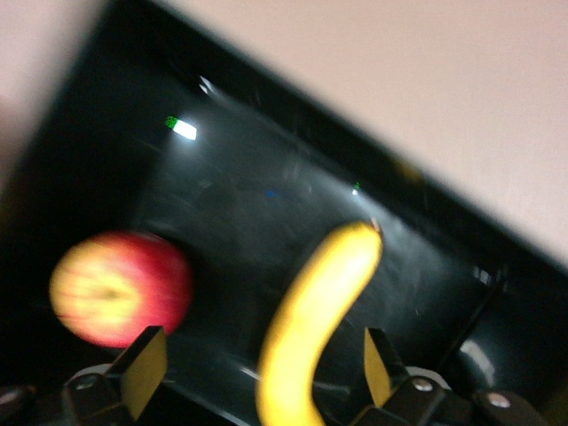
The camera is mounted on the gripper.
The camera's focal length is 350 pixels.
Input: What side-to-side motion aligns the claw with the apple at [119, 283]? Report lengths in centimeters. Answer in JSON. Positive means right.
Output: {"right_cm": -8.8}
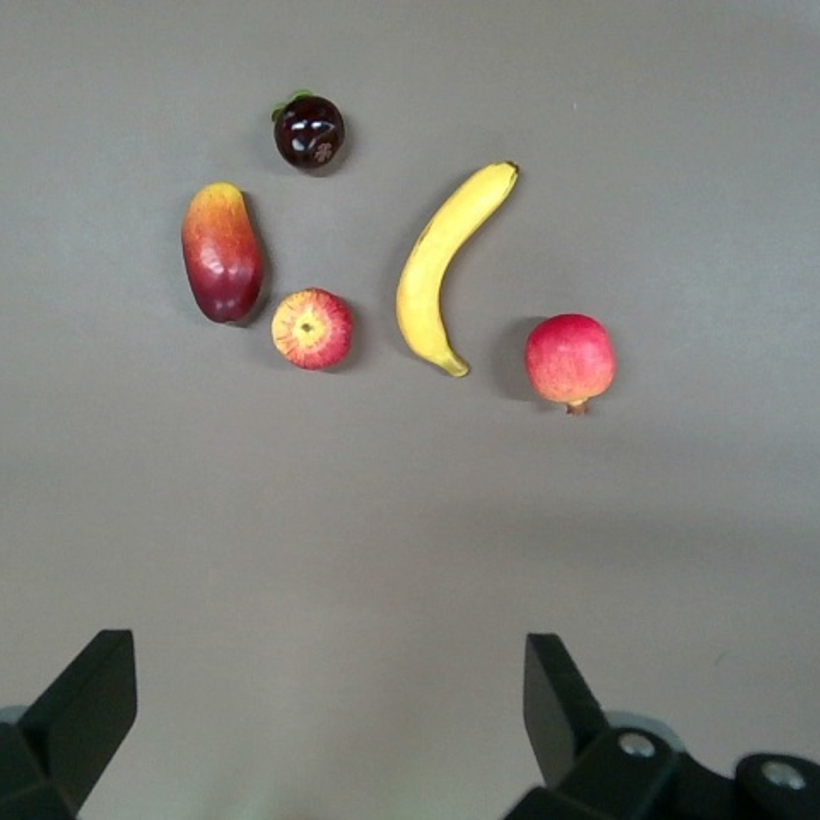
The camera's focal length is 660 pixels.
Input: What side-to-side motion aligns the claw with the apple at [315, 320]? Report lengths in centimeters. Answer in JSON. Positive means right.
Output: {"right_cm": -3.8}
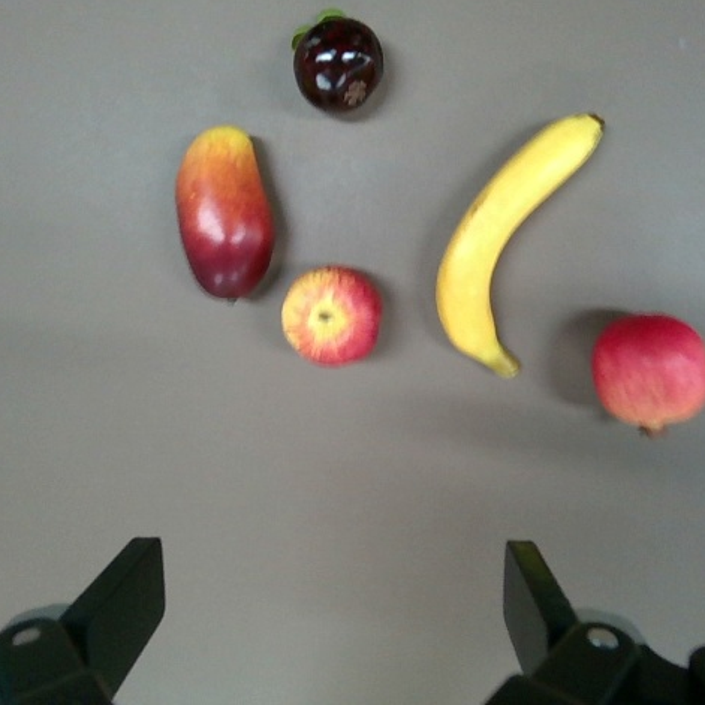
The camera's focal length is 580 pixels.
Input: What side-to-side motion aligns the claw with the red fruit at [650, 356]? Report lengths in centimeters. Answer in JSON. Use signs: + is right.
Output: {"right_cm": 19.2}
